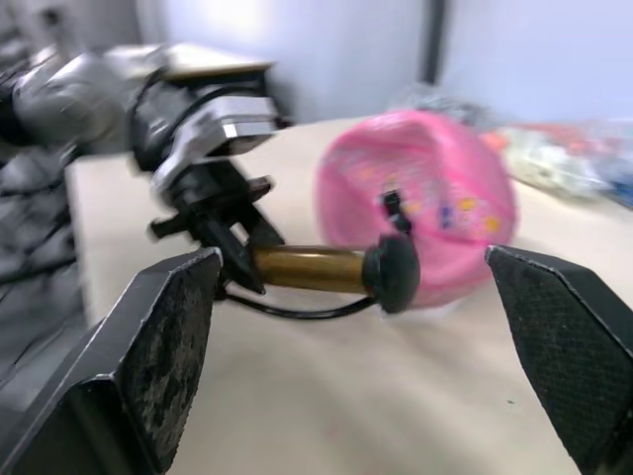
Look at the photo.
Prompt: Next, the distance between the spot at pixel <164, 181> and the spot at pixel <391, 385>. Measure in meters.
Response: about 0.222 meters

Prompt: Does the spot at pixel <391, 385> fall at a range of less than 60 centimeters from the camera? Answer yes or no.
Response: yes

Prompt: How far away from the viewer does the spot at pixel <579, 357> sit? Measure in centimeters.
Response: about 6.7 centimeters

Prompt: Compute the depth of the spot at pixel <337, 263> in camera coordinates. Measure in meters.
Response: about 0.241 meters

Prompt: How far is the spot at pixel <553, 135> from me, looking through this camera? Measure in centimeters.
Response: about 62.6 centimeters

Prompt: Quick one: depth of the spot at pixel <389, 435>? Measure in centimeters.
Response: about 25.5 centimeters

